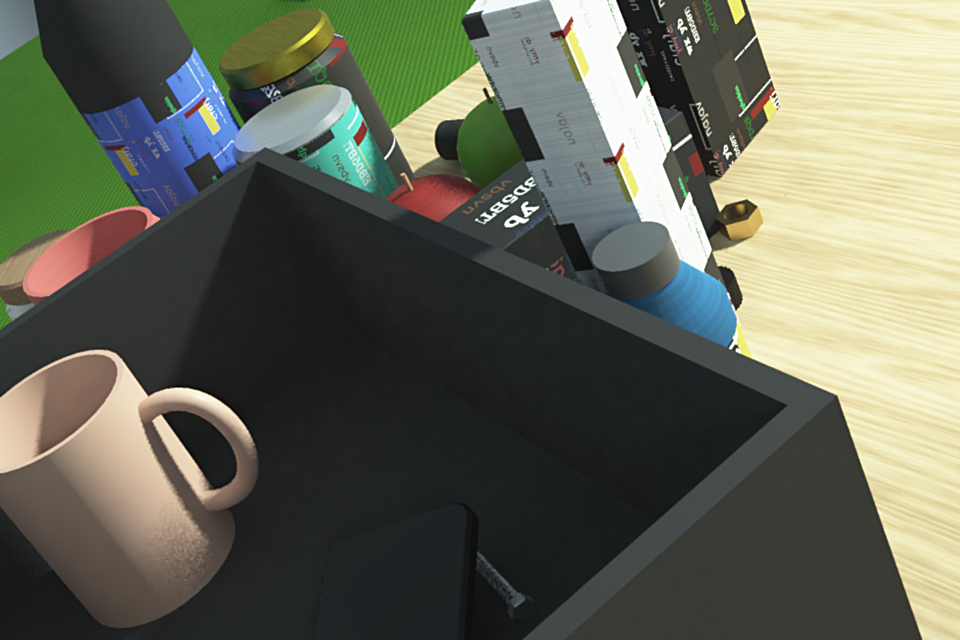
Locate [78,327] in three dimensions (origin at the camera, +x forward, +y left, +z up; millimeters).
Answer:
(658, 197, -4)

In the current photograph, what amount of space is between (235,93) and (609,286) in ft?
1.282

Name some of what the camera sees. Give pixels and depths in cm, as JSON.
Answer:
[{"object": "nut", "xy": [739, 220], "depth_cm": 66.6}, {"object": "mug", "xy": [117, 486], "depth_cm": 58.3}]

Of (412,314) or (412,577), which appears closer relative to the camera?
(412,577)

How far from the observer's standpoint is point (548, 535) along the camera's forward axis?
0.553 meters

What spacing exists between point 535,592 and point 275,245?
26.0 centimetres

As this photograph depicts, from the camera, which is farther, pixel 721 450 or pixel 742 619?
pixel 721 450

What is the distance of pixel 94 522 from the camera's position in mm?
584

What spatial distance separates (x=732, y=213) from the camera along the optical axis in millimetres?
680

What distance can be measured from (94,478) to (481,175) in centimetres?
30.1

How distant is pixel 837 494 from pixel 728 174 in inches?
14.33

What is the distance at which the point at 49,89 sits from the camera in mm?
4364

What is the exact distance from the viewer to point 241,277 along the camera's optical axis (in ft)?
2.288

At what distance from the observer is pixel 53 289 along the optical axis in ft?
2.431

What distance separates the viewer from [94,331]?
0.663 meters

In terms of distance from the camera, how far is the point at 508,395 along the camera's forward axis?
0.589 metres

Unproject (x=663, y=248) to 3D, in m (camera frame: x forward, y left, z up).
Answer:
(0.483, -0.066, 0.026)

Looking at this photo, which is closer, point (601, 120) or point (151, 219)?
point (601, 120)
